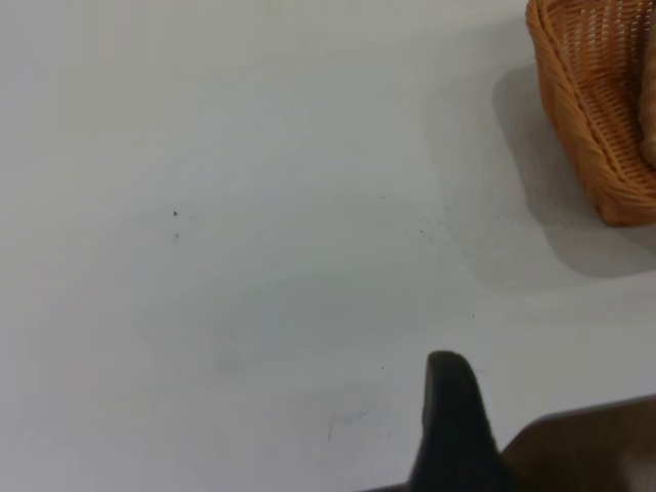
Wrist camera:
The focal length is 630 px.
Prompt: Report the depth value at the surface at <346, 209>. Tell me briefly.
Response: From the viewpoint of this photo, the surface at <346, 209> is 0.466 m away.

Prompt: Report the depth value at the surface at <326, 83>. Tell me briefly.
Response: From the viewpoint of this photo, the surface at <326, 83> is 0.532 m away.

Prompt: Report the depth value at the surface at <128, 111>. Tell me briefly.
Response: From the viewpoint of this photo, the surface at <128, 111> is 0.532 m away.

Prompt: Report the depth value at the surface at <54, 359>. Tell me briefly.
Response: From the viewpoint of this photo, the surface at <54, 359> is 0.424 m away.

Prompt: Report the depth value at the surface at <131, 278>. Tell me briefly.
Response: From the viewpoint of this photo, the surface at <131, 278> is 0.452 m away.

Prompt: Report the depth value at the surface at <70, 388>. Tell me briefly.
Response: From the viewpoint of this photo, the surface at <70, 388> is 0.413 m away.

